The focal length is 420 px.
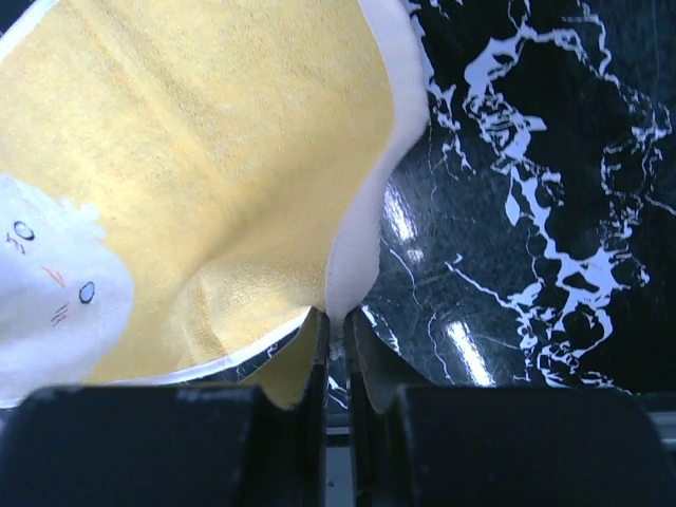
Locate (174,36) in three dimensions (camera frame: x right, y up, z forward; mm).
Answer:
(-82, 109, 202)

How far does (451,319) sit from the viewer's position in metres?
0.252

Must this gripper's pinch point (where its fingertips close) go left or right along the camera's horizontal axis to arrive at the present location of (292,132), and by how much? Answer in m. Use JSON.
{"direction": "left", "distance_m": 0.024}

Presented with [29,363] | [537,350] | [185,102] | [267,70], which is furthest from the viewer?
[29,363]

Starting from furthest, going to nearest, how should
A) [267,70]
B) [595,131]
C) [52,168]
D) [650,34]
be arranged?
[52,168], [267,70], [595,131], [650,34]

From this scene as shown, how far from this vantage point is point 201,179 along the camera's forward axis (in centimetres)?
24.3

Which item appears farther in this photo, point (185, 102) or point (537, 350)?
point (537, 350)

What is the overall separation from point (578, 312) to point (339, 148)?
15.5 centimetres

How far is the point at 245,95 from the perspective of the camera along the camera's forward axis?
208mm

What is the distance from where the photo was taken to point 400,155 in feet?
0.653

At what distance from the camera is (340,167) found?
20.1cm

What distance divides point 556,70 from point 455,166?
0.056 metres

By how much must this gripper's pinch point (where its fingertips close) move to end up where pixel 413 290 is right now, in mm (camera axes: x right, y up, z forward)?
(45, 0, 99)

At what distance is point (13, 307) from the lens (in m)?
0.315

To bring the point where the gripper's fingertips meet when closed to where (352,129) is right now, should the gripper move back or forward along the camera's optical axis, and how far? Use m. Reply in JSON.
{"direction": "forward", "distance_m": 0.046}

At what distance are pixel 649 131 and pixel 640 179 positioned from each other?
21mm

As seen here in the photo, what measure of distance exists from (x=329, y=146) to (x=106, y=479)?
188 millimetres

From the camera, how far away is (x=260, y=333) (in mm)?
222

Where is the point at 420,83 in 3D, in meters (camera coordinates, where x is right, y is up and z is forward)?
(0.034, 0.076, 0.179)

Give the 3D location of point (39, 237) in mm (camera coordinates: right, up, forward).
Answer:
(-220, 15, 297)

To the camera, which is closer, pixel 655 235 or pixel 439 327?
pixel 655 235

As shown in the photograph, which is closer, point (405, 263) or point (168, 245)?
point (405, 263)

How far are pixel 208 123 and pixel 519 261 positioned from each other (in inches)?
7.13

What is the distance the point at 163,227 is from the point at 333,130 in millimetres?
142

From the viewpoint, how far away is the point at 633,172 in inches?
6.88

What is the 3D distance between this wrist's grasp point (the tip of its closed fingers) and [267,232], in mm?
91

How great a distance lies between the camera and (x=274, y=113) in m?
0.207
